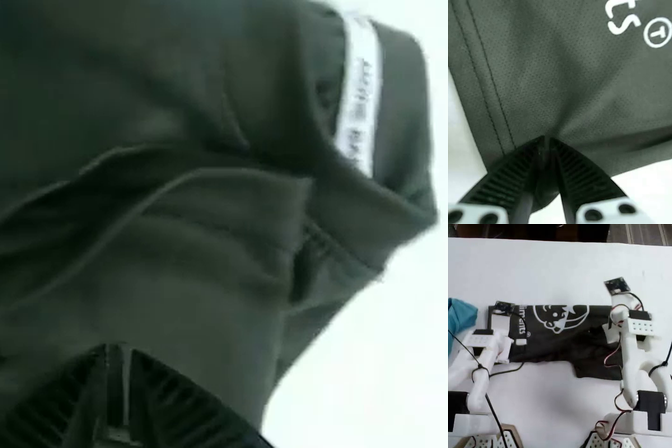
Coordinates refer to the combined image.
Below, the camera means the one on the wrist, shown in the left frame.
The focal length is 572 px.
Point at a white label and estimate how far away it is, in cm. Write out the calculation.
Location: (356, 91)
Edge pixels: (356, 166), (363, 16)
Size in pixels = √((363 − 356)² + (166 − 16)²) = 150 px
Physical size ≈ 3.4 cm
Depth = focal length × physical size ÷ size in pixels = 572 × 3.4 ÷ 150 = 13.0 cm
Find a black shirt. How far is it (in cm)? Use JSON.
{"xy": [51, 219], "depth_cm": 14.4}
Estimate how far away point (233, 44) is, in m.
0.13
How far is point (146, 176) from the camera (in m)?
0.14
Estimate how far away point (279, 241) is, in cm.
14.1
